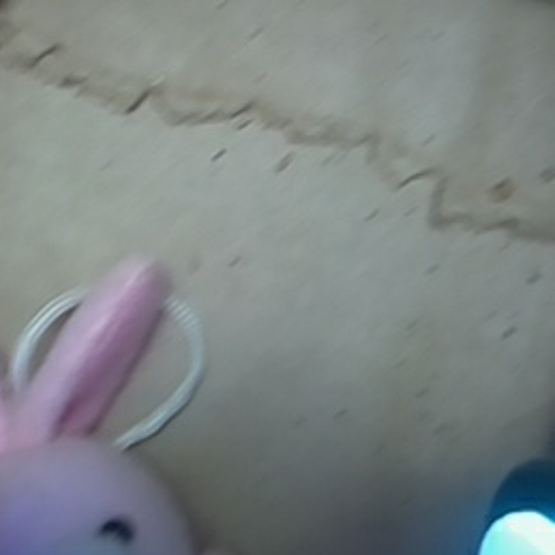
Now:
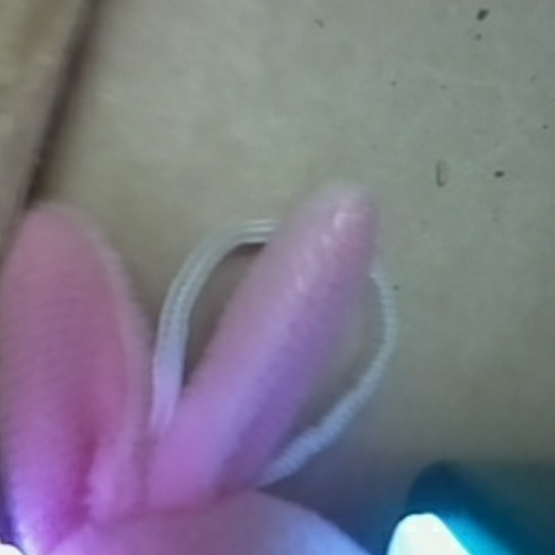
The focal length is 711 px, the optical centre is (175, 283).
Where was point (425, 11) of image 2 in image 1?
[178, 156]
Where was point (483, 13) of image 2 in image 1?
[217, 155]
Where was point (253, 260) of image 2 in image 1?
[69, 316]
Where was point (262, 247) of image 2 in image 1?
[75, 308]
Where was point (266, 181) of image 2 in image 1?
[73, 271]
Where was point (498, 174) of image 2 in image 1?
[233, 262]
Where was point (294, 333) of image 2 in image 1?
[84, 373]
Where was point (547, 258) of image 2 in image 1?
[269, 320]
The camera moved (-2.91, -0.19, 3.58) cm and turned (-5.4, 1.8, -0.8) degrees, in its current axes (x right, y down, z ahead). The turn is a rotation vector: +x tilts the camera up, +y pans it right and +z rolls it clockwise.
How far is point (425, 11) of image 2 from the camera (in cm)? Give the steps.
Match in image 1: (178, 156)
Lens distortion: small
With the camera's turn undone = (178, 156) rotated by (5.4, -1.8, 0.8) degrees = (158, 85)
Disparity in x = 158 − 425 = -267 px
Pixels from centre = 158 − 175 = -17 px
Depth = (focal length × move right − pixels from centre × move ahead) ÷ disparity = (711 × (-2.91) − (-17) × 3.58) ÷ (-267) = (-2069.01 − (-60.86)) ÷ (-267) = -2008.15 ÷ (-267) = 7.5 cm
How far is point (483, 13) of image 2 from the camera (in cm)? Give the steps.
Match in image 1: (217, 155)
Lens distortion: too large to triangulate
Estimated depth ≈ 7.4 cm
